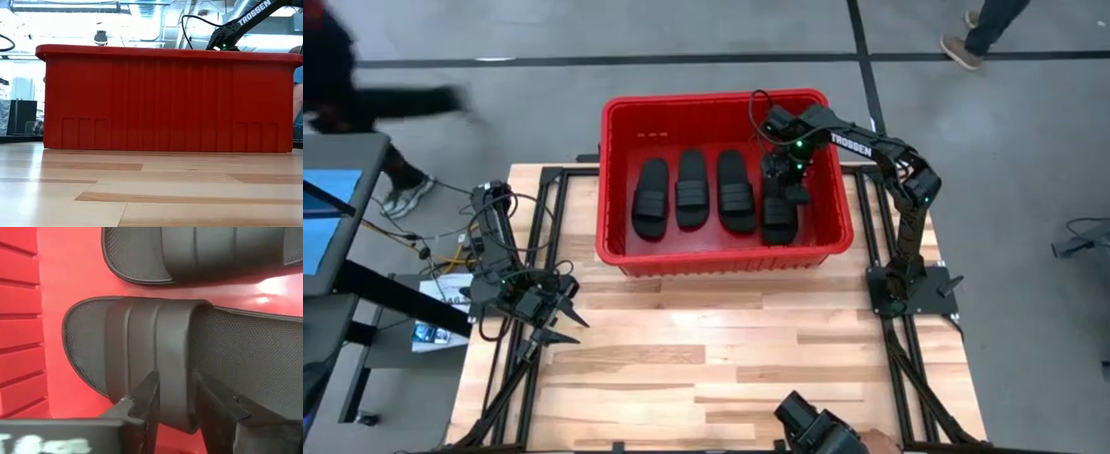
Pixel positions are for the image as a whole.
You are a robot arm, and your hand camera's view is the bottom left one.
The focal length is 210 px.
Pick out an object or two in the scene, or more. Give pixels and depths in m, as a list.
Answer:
- strap (176, 398): 0.142 m

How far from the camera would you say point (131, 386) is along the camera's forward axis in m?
0.163

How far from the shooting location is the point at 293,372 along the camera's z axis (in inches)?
5.82

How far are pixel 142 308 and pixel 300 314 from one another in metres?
0.127

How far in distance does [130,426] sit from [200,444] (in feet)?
0.609

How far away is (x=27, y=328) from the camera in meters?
0.218

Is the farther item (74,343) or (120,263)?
(74,343)

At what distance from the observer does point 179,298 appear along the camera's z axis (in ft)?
0.628

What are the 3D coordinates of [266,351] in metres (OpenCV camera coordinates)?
(0.087, 0.008, 0.152)

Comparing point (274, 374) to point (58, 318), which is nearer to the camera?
point (274, 374)

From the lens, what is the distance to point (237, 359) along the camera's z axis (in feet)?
0.521

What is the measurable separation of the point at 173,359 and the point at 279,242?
3.57 inches

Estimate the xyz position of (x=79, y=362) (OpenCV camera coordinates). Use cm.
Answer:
(-7.3, 2.3, 21.0)

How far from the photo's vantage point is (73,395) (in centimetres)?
23.7

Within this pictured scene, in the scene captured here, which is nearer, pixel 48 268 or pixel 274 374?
pixel 274 374

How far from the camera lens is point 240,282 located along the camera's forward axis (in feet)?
0.564

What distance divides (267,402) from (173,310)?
0.337ft

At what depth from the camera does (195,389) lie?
0.096m
